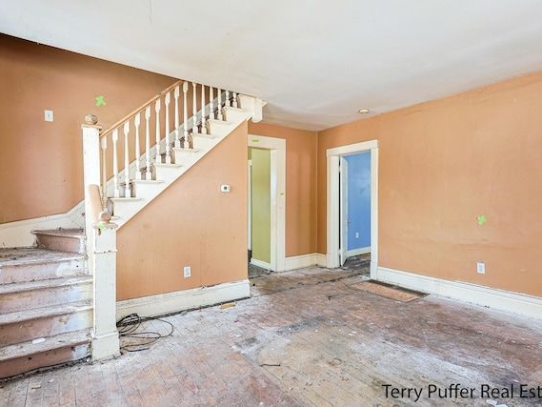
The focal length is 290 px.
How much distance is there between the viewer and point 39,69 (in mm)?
3194

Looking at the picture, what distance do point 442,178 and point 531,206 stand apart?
0.94 meters

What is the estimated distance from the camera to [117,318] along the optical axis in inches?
115

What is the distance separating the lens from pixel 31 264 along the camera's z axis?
8.20 feet

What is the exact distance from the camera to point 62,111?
3.31 m

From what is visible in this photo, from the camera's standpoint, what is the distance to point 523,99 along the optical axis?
310 cm

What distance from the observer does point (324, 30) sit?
222 cm

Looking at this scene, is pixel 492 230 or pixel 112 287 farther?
pixel 492 230

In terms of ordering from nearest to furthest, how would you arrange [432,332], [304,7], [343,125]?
[304,7] → [432,332] → [343,125]

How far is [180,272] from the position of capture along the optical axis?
3.32 metres

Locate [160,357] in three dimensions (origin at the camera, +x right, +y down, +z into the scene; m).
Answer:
(-0.89, 1.24, 2.32)

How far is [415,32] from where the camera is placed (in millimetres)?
2260

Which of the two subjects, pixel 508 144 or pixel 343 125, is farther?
pixel 343 125

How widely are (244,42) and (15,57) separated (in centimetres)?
262

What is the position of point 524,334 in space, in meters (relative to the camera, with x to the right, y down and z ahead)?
(2.36, 1.21, 2.72)

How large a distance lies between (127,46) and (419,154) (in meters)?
3.67

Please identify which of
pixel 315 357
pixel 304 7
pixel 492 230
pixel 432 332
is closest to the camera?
pixel 304 7

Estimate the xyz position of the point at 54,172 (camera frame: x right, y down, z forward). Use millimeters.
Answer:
(-2461, -357, 3275)

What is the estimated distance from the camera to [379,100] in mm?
3784

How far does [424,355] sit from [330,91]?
285 centimetres

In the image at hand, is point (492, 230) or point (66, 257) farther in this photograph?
point (492, 230)

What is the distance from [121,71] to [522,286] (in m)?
5.29

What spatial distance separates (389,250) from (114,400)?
3.83 metres
